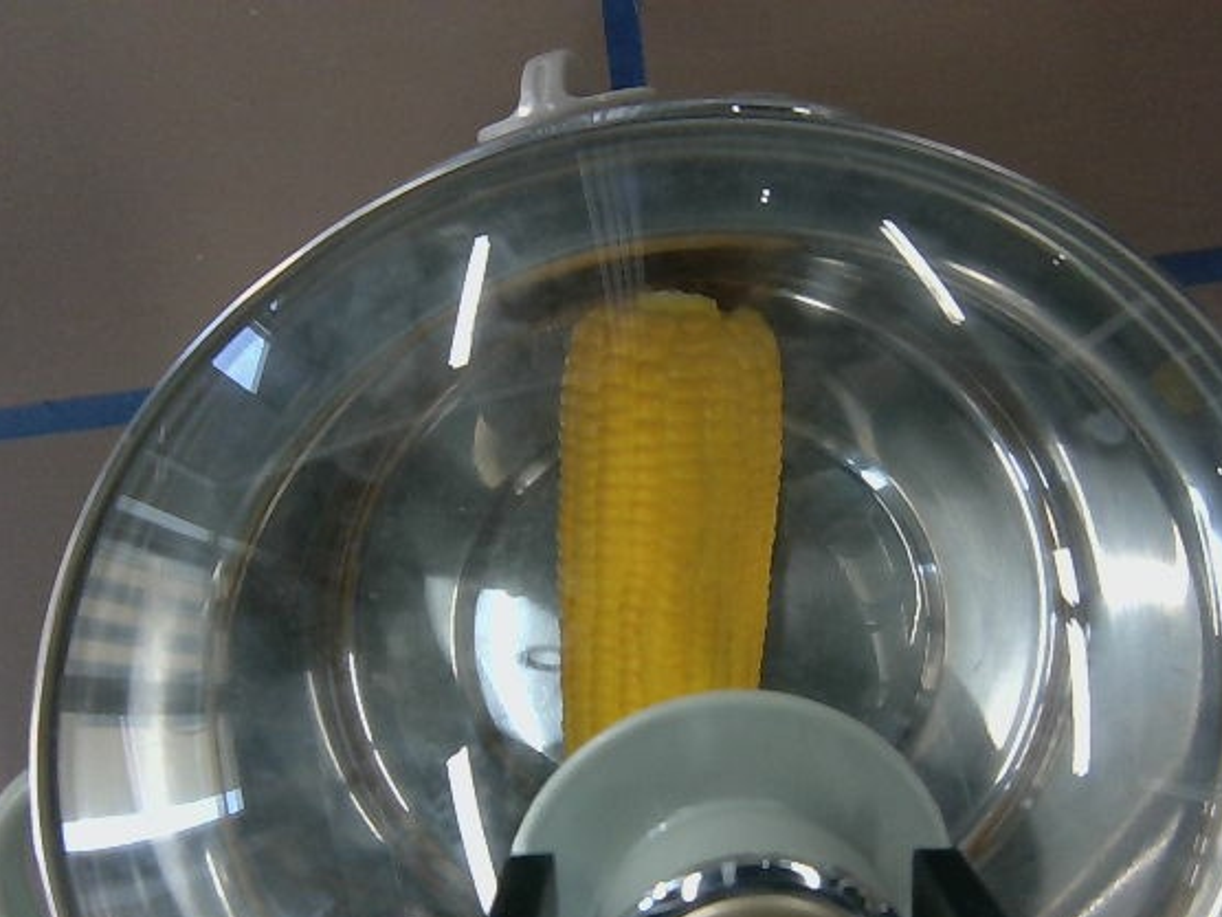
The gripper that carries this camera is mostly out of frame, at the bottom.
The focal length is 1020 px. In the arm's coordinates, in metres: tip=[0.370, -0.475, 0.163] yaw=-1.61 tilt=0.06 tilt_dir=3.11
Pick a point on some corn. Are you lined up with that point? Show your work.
Corn: pixel (673, 383)
Where the gripper would land: (732, 902)
Offset right in the image ≈ -0.007 m
Offset up in the image ≈ 0.080 m
Image right, in the arm's axes = (cos(yaw), sin(yaw)) = (cos(-1.61), sin(-1.61)) = (-0.039, -0.999)
Image up, in the arm's axes = (-sin(yaw), cos(yaw)) = (0.999, -0.039)
Move = offset right × image right + offset up × image up = -0.007 × (-0.039, -0.999) + 0.080 × (0.999, -0.039) = (0.080, 0.004) m
Goal = tip + move = (0.370, -0.475) + (0.080, 0.004) = (0.450, -0.471) m
Distance to move = √(0.080² + 0.004²) = 0.080 m
Lined up (within 0.02 m)? 0.080 ≥ 0.02, so no
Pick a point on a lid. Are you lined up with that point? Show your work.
Lid: pixel (1058, 570)
Where the gripper would land: (732, 902)
Offset right in the image ≈ 0.091 m
Offset up in the image ≈ 0.031 m
Image right, in the arm's axes = (cos(yaw), sin(yaw)) = (cos(-1.61), sin(-1.61)) = (-0.039, -0.999)
Image up, in the arm's axes = (-sin(yaw), cos(yaw)) = (0.999, -0.039)
Move = offset right × image right + offset up × image up = 0.091 × (-0.039, -0.999) + 0.031 × (0.999, -0.039) = (0.027, -0.092) m
Goal = tip + move = (0.370, -0.475) + (0.027, -0.092) = (0.397, -0.567) m
Distance to move = √(0.027² + (-0.092)²) = 0.096 m
Lined up (within 0.02 m)? 0.096 ≥ 0.02, so no
